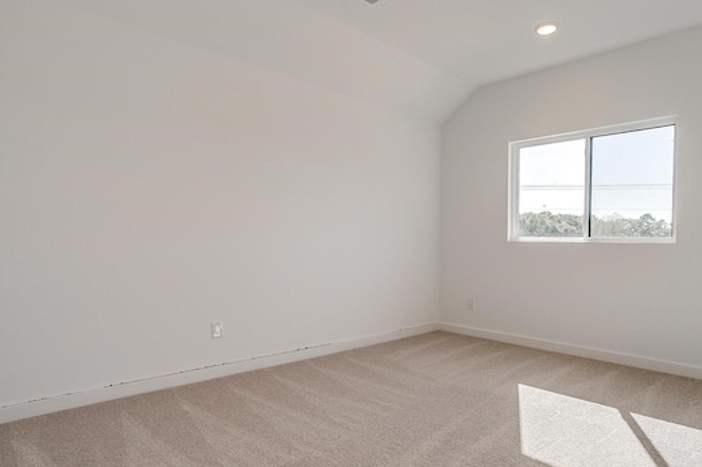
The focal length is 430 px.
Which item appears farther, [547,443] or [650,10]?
[650,10]

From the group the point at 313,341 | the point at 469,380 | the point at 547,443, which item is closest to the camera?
the point at 547,443

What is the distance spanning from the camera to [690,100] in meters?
3.24

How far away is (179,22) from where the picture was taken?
3.12 m

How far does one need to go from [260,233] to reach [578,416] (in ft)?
8.87

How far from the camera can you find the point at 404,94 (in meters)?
4.51

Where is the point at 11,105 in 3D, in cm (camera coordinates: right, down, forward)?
(-196, -74, 267)

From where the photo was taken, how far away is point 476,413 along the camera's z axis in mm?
2598

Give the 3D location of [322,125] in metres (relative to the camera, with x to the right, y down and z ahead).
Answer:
(-0.25, -1.01, 4.10)

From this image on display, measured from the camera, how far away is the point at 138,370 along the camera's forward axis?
3045mm

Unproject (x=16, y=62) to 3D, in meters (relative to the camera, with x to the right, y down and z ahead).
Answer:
(-1.94, -0.99, 2.69)

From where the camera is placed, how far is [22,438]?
93.4 inches

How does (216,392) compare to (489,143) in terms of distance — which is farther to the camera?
(489,143)

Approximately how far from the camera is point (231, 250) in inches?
138

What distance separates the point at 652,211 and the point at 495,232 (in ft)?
4.83

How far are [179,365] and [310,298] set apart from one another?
1.23m

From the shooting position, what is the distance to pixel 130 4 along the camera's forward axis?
9.62 ft

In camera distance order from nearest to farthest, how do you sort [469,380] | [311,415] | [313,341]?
[311,415] < [469,380] < [313,341]

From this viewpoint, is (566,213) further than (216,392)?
Yes

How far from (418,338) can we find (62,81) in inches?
149

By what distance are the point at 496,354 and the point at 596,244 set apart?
1.38 meters

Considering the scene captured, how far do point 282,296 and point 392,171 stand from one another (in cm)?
187

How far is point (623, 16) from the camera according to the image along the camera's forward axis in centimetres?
314
